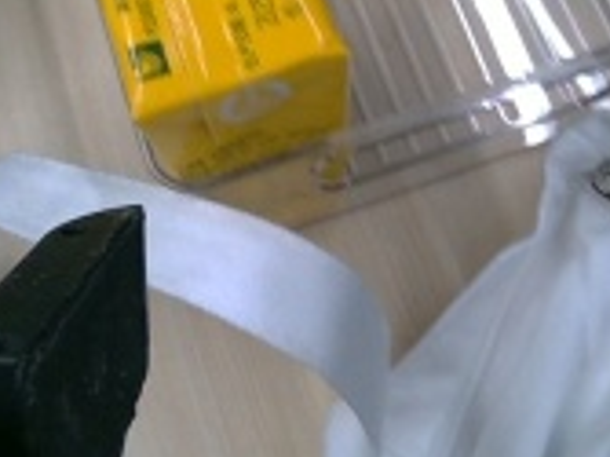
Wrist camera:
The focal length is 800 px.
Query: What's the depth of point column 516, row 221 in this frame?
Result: 241 mm
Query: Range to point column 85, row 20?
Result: 265 mm
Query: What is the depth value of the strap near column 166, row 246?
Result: 166 mm
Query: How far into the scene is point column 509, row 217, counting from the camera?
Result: 242 mm
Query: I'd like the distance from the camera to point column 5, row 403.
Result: 67 mm
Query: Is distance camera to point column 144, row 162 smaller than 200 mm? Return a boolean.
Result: false
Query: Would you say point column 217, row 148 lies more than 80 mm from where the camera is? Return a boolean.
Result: true
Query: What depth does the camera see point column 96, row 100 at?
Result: 258 mm
